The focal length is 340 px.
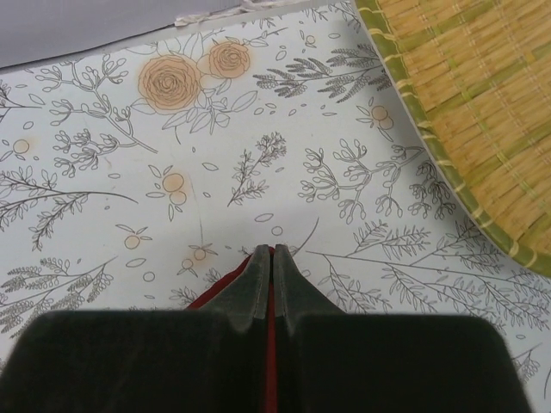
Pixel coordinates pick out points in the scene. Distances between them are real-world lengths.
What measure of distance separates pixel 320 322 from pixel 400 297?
188 mm

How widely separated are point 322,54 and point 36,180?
19.5cm

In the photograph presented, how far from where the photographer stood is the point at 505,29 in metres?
0.218

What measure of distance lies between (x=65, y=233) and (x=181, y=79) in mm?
117

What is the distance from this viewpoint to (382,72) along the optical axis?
0.740 ft

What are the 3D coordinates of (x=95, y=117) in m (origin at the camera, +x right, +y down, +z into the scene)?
(-0.112, -0.057, 0.207)

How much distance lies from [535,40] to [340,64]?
0.419ft

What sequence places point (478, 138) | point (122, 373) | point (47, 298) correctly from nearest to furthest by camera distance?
point (122, 373), point (47, 298), point (478, 138)

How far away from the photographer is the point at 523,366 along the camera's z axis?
0.202 m

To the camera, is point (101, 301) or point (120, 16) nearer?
point (101, 301)

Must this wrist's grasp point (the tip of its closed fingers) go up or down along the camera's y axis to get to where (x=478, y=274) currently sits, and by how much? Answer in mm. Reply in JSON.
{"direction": "down", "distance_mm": 21}

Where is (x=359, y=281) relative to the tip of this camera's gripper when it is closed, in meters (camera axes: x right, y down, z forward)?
(0.052, 0.024, 0.054)

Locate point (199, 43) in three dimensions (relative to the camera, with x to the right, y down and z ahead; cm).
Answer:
(-5.0, -10.9, 22.0)

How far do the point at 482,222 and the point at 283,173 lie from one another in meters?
0.113

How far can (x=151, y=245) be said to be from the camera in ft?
0.648

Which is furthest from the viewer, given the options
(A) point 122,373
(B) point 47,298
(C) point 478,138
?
(C) point 478,138

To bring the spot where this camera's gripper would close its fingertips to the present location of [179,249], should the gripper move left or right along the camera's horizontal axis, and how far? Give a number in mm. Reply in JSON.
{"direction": "left", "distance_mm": 55}

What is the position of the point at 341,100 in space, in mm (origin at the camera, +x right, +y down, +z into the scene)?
(43, -72, 220)

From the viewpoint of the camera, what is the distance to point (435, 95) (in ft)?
0.663

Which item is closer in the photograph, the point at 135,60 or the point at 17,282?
the point at 17,282

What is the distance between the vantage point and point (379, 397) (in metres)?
0.030

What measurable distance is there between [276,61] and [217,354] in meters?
0.216

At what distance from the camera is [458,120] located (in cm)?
20.8

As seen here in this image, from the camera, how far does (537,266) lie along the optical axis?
0.572 ft

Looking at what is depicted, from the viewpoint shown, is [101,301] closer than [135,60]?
Yes

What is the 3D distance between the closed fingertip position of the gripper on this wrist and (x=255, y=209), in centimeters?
6.0

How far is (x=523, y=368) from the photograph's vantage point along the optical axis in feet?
0.661
